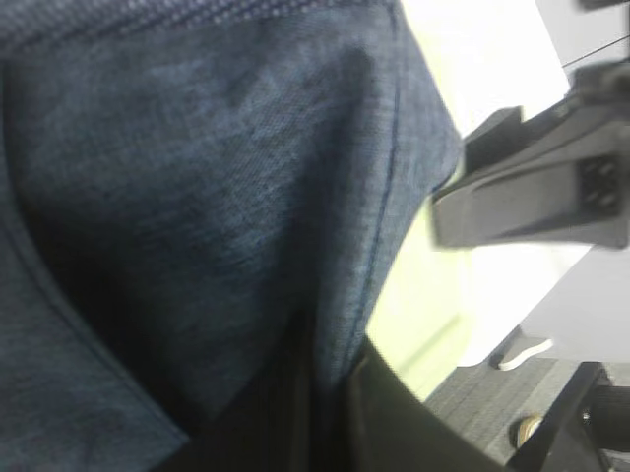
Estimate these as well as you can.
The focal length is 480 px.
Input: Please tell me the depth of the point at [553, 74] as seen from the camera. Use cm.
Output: 66.0 centimeters
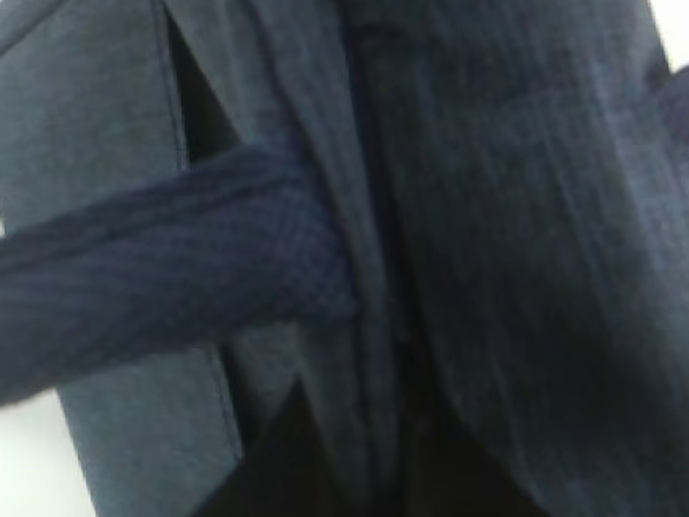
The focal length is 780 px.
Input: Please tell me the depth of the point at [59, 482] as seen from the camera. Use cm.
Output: 27.9 centimeters
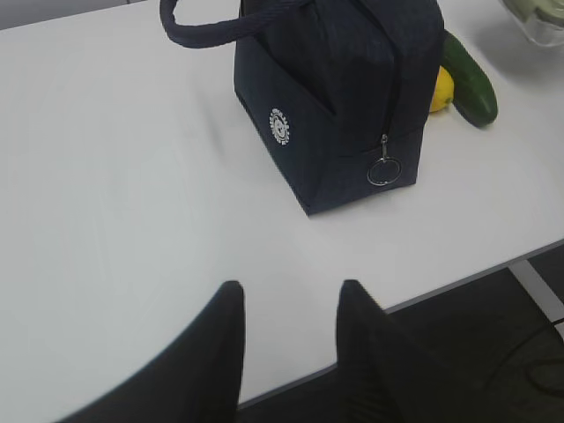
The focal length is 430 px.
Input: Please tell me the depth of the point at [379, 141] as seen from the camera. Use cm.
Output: 36.3 centimeters
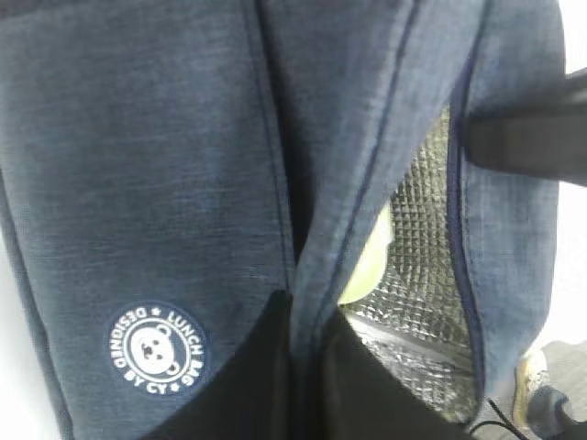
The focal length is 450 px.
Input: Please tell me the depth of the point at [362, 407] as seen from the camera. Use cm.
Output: 6.9 centimeters
